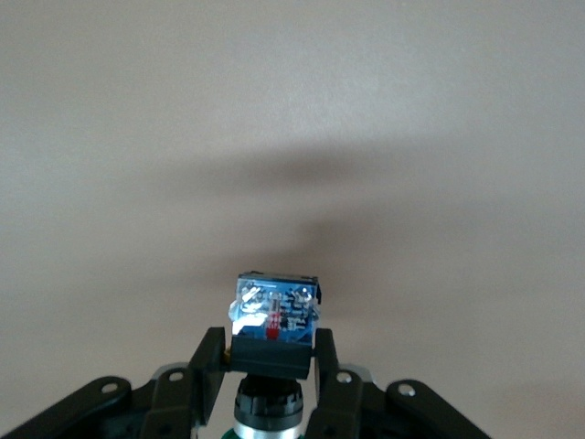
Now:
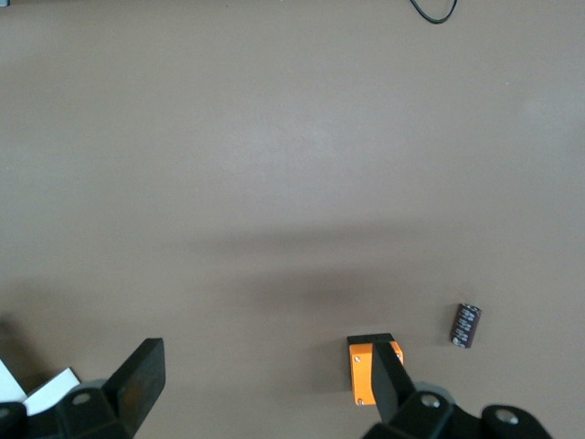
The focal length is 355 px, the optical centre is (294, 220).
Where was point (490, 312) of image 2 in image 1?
out of view
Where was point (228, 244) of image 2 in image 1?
[360, 317]
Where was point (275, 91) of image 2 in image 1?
[452, 18]
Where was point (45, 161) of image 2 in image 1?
[20, 192]
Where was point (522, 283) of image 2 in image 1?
out of view
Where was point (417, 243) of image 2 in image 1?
out of view
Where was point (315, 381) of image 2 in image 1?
out of view
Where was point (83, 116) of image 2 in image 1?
[75, 103]
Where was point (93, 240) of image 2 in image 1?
[123, 319]
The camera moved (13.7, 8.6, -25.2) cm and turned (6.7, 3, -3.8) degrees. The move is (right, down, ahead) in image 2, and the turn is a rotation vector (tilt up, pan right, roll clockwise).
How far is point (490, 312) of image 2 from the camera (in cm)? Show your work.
Match in image 1: out of view, so can't triangulate
Estimated depth ≈ 55.6 cm
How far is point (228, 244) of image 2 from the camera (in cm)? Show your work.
Match in image 1: (360, 317)
Lens distortion: small
Without the rotation = (360, 317) rotated by (-6.7, -3, 3.8) degrees = (335, 366)
Shift in y = 366 − 244 = 122 px
Pixels from centre = 366 − 220 = 146 px
Depth = (focal length × move down − pixels from centre × move ahead) / shift = (355 × 8.6 − 146 × (-25.2)) / 122 = (3053 − (-3679.2)) / 122 = 6732.2 / 122 = 55.2 cm
